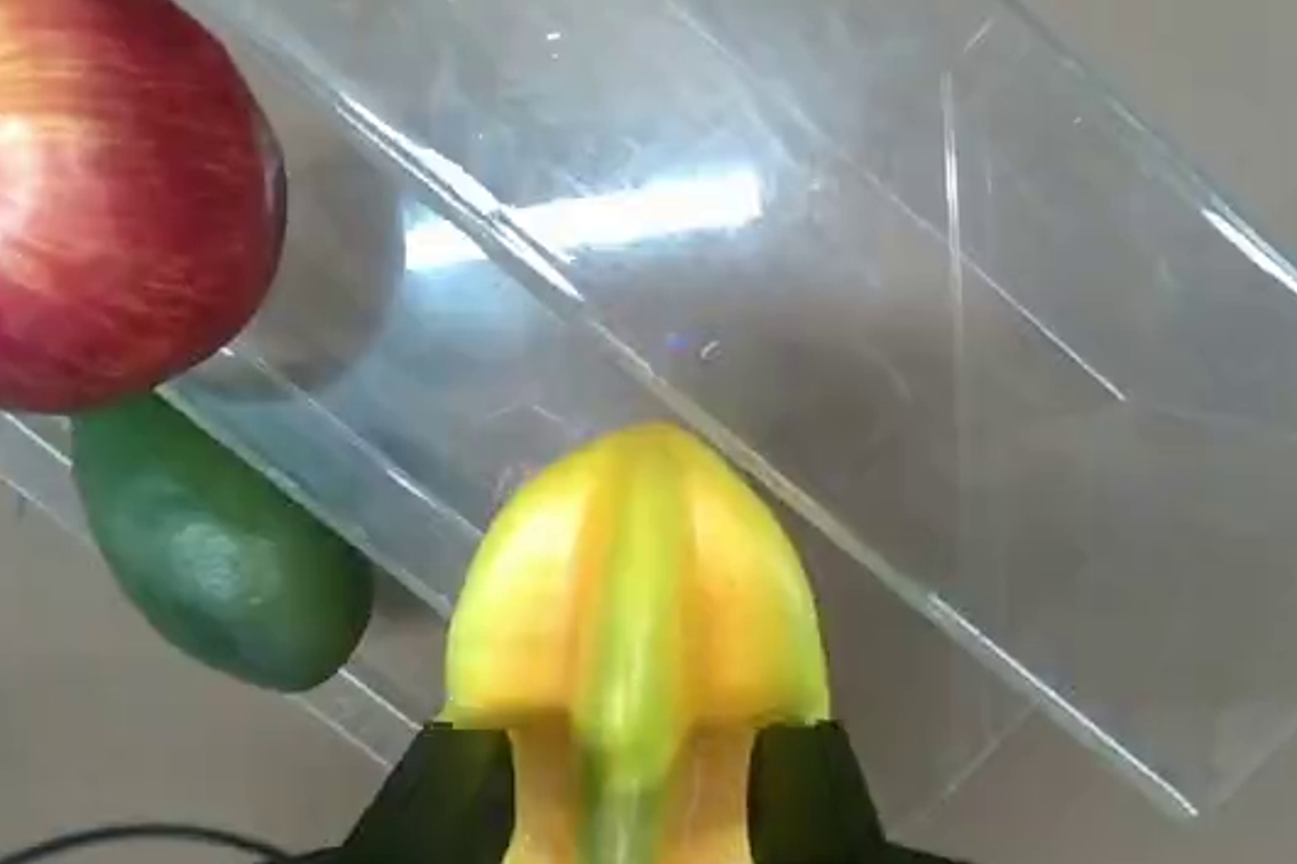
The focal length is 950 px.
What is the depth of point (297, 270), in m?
0.29
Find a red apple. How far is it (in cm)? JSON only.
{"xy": [79, 162], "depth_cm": 13.5}
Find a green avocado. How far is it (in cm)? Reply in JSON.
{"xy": [219, 554], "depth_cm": 22.5}
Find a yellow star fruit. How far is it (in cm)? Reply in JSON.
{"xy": [635, 630], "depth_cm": 14.8}
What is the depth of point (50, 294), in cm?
13.8
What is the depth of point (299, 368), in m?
0.30
